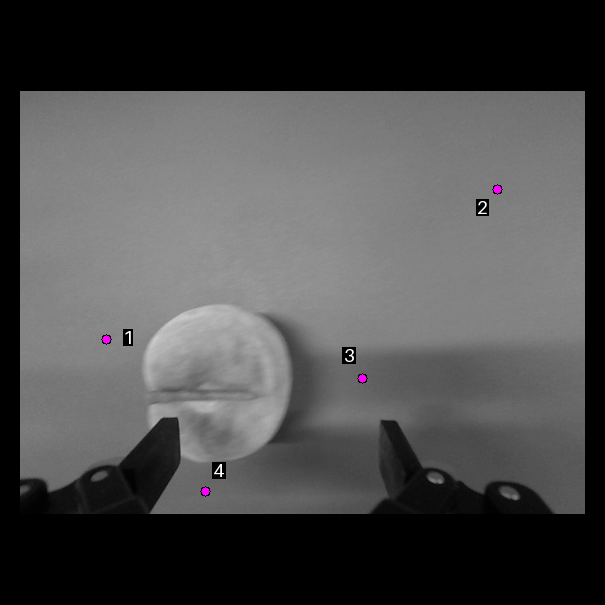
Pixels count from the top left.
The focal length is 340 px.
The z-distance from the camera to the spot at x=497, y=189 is 21.1 cm.
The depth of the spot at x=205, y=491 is 22.7 cm.
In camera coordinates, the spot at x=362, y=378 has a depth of 21.7 cm.
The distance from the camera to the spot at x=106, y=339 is 24.4 cm.
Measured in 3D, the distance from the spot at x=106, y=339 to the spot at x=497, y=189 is 28.2 cm.
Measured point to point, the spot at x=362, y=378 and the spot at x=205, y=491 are 13.0 cm apart.
